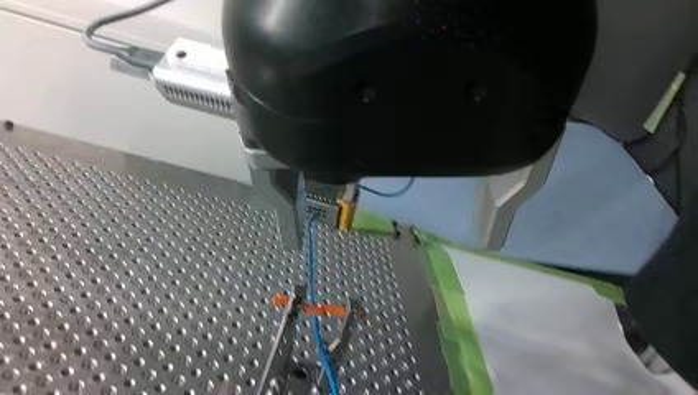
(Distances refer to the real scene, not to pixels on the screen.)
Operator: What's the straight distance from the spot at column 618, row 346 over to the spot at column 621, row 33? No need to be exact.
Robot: 745 millimeters
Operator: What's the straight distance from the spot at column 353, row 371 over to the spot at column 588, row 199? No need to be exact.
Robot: 661 millimeters
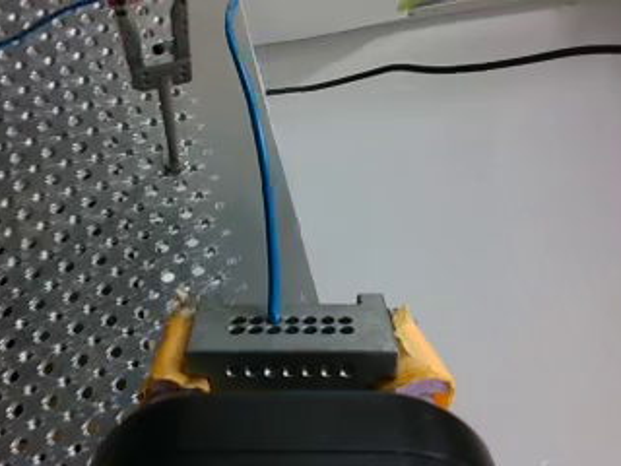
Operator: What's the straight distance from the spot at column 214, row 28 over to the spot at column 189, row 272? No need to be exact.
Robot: 188 millimeters
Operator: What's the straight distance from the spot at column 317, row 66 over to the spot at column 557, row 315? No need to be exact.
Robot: 699 millimeters
